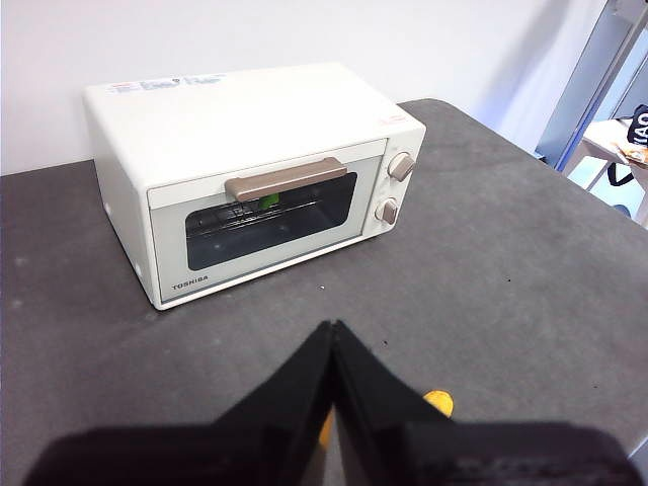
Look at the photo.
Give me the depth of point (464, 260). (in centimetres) 72.0 cm
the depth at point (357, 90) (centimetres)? 62.8 cm
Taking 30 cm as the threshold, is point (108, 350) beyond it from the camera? yes
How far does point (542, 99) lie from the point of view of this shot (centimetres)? 153.9 cm
